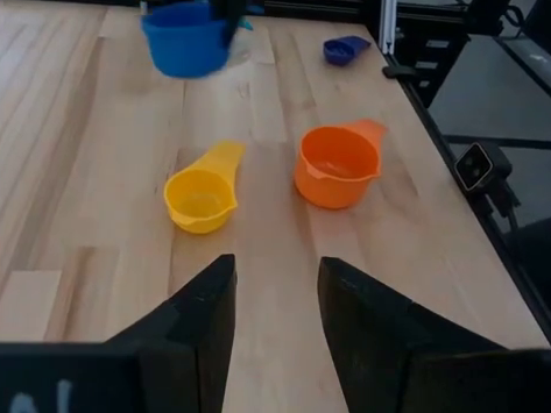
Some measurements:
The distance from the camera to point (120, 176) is 395 millimeters.
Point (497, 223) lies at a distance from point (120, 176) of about 414 millimeters.
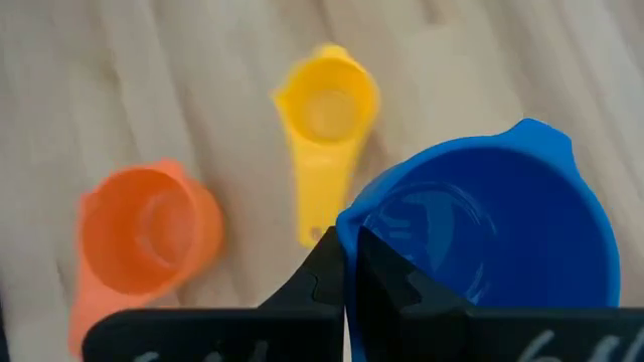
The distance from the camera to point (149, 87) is 274 millimeters.
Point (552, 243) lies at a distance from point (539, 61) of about 197 millimeters.
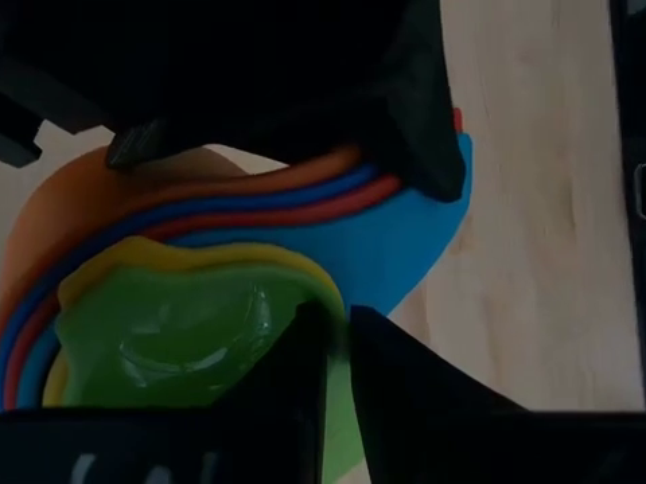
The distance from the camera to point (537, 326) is 328 millimeters.
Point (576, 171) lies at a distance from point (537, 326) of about 121 millimeters.
